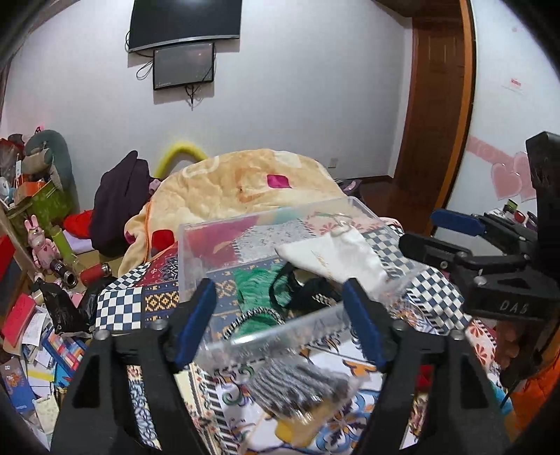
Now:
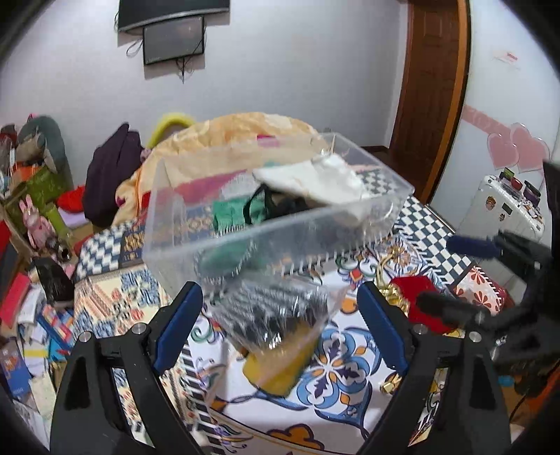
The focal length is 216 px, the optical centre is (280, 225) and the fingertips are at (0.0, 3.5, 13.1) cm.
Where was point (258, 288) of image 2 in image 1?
[288, 370]
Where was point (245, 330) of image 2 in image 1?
[282, 408]
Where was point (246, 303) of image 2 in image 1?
[280, 385]
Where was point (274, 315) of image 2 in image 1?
[306, 399]
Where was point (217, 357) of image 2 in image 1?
[248, 418]
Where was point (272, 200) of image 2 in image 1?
[296, 280]
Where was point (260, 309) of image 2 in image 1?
[294, 393]
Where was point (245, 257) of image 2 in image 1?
[274, 339]
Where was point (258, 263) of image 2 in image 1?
[283, 341]
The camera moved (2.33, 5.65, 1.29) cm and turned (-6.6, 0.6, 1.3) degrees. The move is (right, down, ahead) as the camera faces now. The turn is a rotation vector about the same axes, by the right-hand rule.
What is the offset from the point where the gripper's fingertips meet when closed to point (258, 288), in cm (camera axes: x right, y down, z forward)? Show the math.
In image 1: (288, 370)
Lens distortion: too large to triangulate
Depth by eye ≈ 14.4 cm
Right of the camera = (x - centre x) × depth / focal length = (258 - 280) × 14.4 / 216 = -1.5 cm
Down from the camera = (y - centre y) × depth / focal length = (288 - 225) × 14.4 / 216 = 4.2 cm
Offset = (right, down, depth) - fingertips = (-1.5, 4.2, 14.4) - (0.0, 3.5, 13.1) = (-1.5, 0.7, 1.3) cm
Between the fingers? maybe
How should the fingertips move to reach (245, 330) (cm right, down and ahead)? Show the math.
In image 1: (282, 408)
Lens distortion: too large to triangulate
Depth by eye ≈ 11.6 cm
Right of the camera ≈ -2.0 cm
Down from the camera ≈ 6.2 cm
Offset = (right, down, depth) - fingertips = (-2.0, 6.2, 11.6) - (0.0, 3.5, 13.1) = (-2.0, 2.7, -1.5) cm
Between the fingers? no
